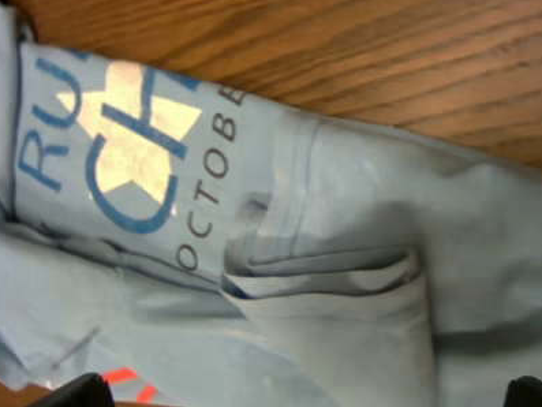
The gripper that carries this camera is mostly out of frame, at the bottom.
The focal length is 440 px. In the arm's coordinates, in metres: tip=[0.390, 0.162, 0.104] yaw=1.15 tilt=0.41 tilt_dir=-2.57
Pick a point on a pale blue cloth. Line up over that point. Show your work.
Pale blue cloth: pixel (352, 272)
Going straight down, the gripper lands at: (389, 275)
Gap right in the image ≈ -0.016 m
Gap up in the image ≈ -0.002 m
Image right, in the arm's axes = (cos(yaw), sin(yaw)) = (cos(1.15), sin(1.15)) = (0.408, 0.913)
Image up, in the arm's axes = (-sin(yaw), cos(yaw)) = (-0.913, 0.408)
Move = gap right * image right + gap up * image up = -0.016 * (0.408, 0.913) + (-0.002) * (-0.913, 0.408) = (-0.005, -0.015) m
New position = tip + move = (0.390, 0.162) + (-0.005, -0.015) = (0.385, 0.147) m
Length of the move = sqrt((-0.005)^2 + (-0.015)^2) = 0.016 m
Lined up before moving (within 0.02 m)? 0.016 < 0.02, so yes
